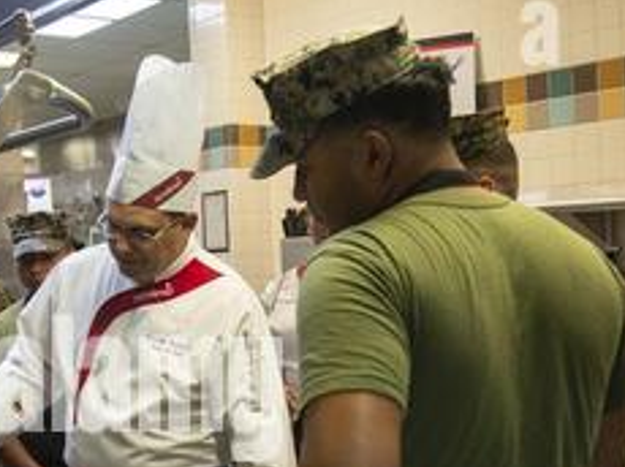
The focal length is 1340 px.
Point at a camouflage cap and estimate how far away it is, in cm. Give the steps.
Location: (327, 85)
Endpoints: (251, 172), (403, 25)
Size in pixels = √((403 − 251)² + (172 − 25)²) = 211 px
Physical size ≈ 27.2 cm
Depth = focal length × physical size / size in pixels = 1340 × 27.2 / 211 = 172.7 cm
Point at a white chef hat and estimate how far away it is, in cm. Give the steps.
Location: (161, 139)
Endpoints: (150, 207), (175, 63)
Size in pixels = √((175 − 150)² + (207 − 63)²) = 146 px
Physical size ≈ 28.9 cm
Depth = focal length × physical size / size in pixels = 1340 × 28.9 / 146 = 265.2 cm
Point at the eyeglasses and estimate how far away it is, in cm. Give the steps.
Location: (131, 232)
Endpoints: (99, 229), (177, 223)
Size in pixels = √((177 − 99)² + (229 − 223)²) = 78 px
Physical size ≈ 15.5 cm
Depth = focal length × physical size / size in pixels = 1340 × 15.5 / 78 = 266.3 cm
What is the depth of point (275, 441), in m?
2.490
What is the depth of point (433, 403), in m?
1.728
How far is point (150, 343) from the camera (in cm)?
262.6
